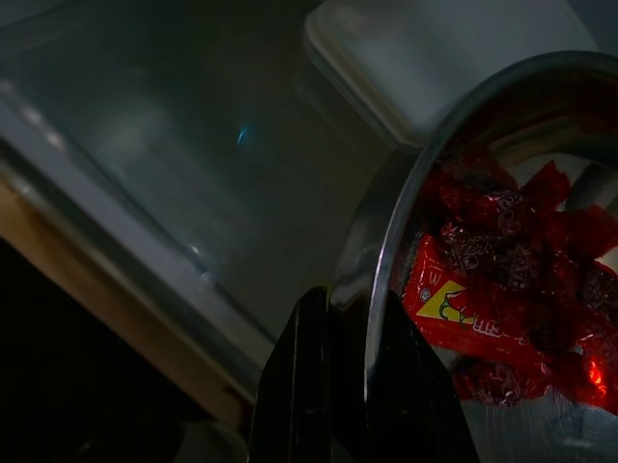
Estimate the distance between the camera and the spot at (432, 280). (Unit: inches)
about 5.3 inches
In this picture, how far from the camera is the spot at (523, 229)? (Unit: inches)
about 5.6 inches
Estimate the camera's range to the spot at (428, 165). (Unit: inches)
about 3.2 inches
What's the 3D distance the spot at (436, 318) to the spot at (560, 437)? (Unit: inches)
about 3.3 inches
